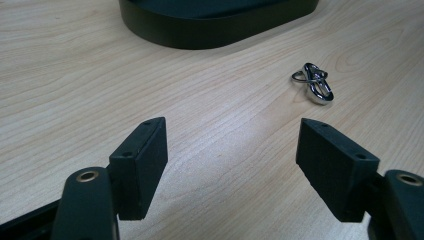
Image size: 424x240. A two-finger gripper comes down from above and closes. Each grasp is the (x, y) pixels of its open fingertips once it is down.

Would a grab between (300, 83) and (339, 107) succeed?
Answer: No

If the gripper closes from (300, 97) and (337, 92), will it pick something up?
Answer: Yes

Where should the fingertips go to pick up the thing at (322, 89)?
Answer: [[300, 61], [325, 114]]

